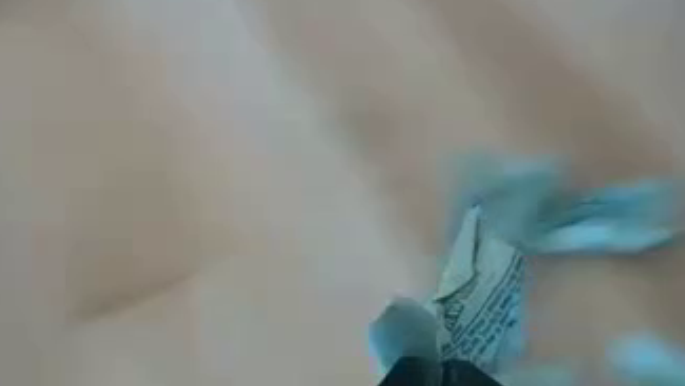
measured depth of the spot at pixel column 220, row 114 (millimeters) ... 220
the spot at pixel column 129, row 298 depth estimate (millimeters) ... 192
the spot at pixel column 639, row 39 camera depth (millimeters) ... 210
